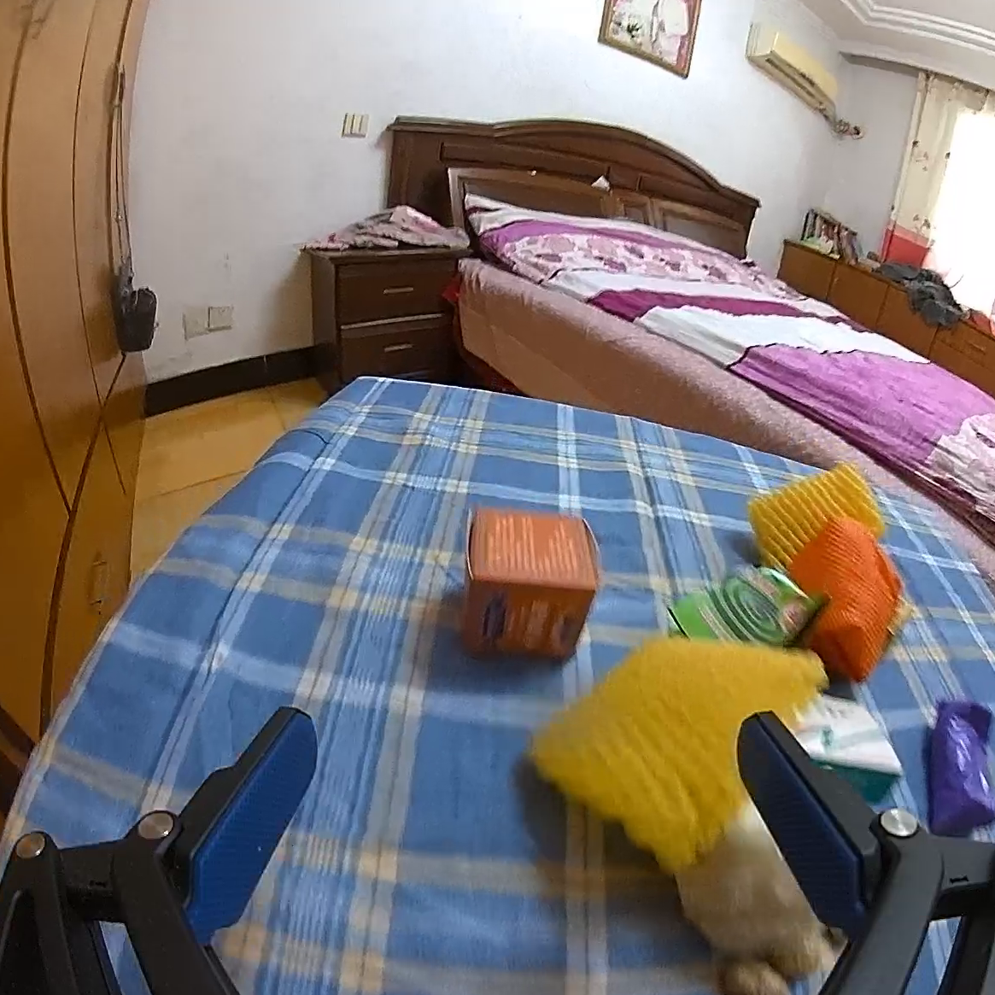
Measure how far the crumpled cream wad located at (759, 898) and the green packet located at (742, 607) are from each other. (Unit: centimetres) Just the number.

13.7

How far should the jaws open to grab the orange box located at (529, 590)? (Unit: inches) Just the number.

1.9

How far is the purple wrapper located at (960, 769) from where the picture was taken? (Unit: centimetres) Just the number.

16.6

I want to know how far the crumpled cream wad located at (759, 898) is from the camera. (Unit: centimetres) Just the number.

11.5

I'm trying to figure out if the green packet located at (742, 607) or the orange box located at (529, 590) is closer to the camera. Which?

orange box

